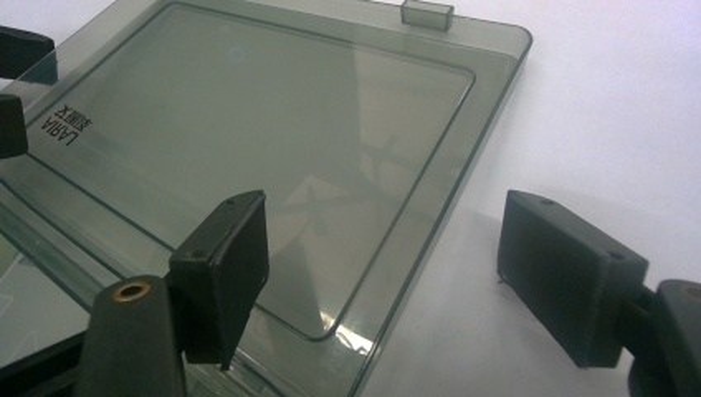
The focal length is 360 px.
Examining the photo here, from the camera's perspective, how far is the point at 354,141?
0.453 feet

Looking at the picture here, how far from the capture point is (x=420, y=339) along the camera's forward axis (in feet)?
0.353

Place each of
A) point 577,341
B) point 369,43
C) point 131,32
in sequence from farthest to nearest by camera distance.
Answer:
point 131,32 > point 369,43 > point 577,341

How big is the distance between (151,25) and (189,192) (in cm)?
11.3

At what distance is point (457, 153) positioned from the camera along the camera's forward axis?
0.126 meters

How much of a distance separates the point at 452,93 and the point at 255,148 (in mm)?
81

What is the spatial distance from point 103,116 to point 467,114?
0.171 m

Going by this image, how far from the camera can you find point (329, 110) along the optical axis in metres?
0.146

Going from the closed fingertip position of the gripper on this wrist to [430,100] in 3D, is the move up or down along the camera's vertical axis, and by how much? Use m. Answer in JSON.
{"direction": "up", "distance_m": 0.044}

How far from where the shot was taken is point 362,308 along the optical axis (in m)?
0.114

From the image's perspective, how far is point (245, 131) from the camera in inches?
6.02

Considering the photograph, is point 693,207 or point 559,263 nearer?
point 559,263

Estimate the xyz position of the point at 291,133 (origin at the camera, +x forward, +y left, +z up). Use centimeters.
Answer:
(14.7, 2.4, 2.6)

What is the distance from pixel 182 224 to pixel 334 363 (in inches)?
2.99

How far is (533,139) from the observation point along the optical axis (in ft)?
0.397

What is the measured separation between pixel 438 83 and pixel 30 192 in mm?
193

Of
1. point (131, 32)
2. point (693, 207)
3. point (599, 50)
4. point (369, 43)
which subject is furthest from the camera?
point (131, 32)

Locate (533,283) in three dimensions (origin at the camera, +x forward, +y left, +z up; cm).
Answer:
(8.1, -4.1, -1.9)

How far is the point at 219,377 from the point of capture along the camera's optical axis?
98mm

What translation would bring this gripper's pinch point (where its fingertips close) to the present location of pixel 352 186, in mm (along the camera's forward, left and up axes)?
(19, 8, 11)

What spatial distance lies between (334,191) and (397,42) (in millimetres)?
71

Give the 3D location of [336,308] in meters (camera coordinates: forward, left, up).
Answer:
(0.114, 0.004, -0.035)

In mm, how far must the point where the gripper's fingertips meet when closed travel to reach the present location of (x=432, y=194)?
23

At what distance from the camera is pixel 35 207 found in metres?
0.164

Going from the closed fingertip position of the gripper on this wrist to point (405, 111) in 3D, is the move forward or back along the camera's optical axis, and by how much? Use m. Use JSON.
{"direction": "forward", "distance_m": 0.025}

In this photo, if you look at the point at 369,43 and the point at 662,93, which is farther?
the point at 369,43

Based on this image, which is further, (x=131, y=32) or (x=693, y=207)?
(x=131, y=32)
